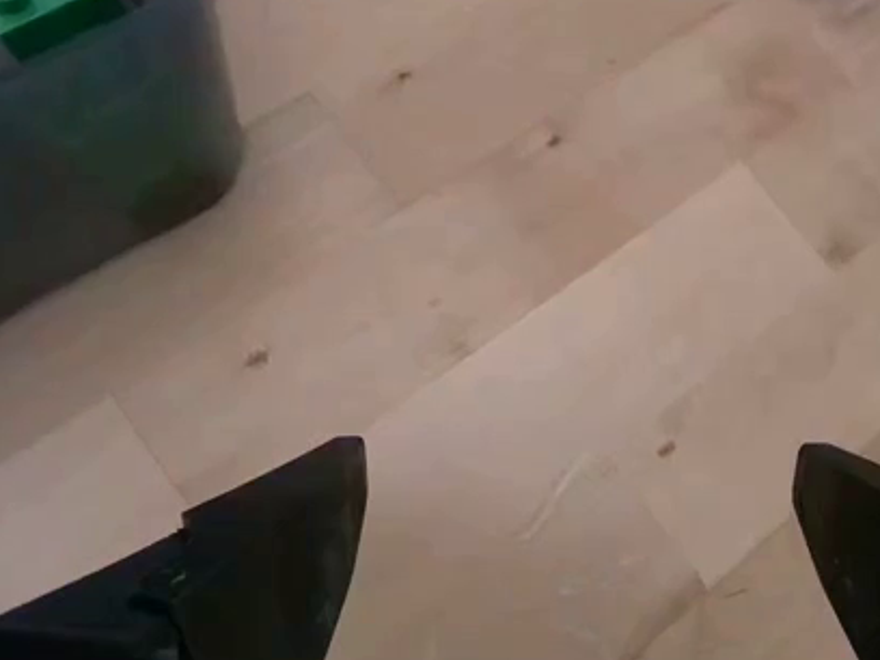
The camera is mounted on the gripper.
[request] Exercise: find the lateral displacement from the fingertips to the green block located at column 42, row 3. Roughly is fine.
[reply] 13cm left
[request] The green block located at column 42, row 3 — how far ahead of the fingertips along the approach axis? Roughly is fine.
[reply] Around 10cm
